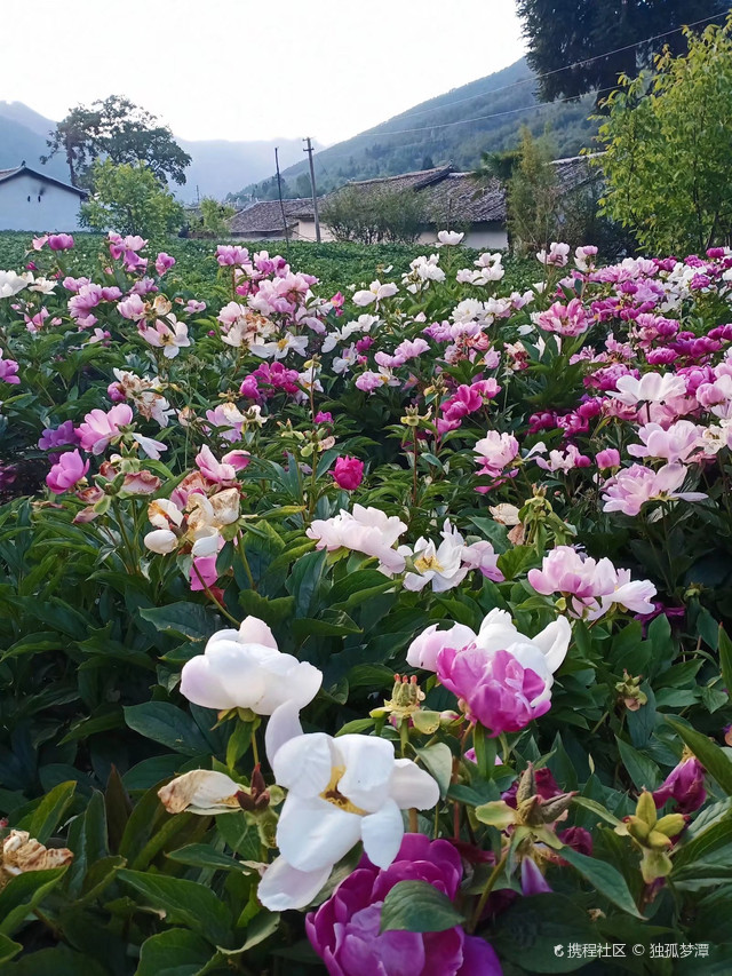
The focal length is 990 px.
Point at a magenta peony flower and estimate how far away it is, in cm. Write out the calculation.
Pixel: (494, 687)
Edges: (437, 658), (546, 712)
Size in pixels = √((546 − 437)² + (712 − 658)²) = 122 px
True size ≈ 8.9 cm
Distance = focal length × true size ÷ size in pixels = 990 × 8.9 ÷ 122 = 72.2 cm
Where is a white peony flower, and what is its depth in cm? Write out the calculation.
Pixel: (337, 810)
Edges: (260, 899), (392, 746)
Size in pixels = √((392 − 260)² + (899 − 746)²) = 202 px
True size ≈ 14.6 cm
Distance = focal length × true size ÷ size in pixels = 990 × 14.6 ÷ 202 = 71.6 cm
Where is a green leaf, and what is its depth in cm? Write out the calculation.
Pixel: (183, 903)
Edges: (121, 870), (230, 928)
Size in pixels = √((230 − 121)² + (928 − 870)²) = 123 px
True size ≈ 9.0 cm
Distance = focal length × true size ÷ size in pixels = 990 × 9.0 ÷ 123 = 72.4 cm
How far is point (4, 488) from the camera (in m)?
0.978
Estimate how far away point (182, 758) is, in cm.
76.4
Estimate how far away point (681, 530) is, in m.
0.871
